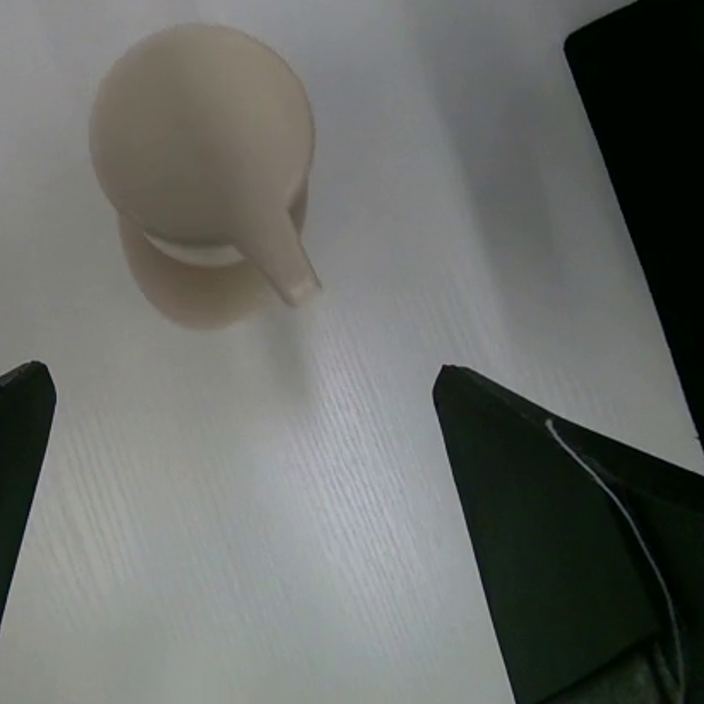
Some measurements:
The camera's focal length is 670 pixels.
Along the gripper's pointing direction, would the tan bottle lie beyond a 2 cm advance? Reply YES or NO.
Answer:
YES.
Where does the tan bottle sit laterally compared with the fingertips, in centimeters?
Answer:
Left: 1.0 cm.
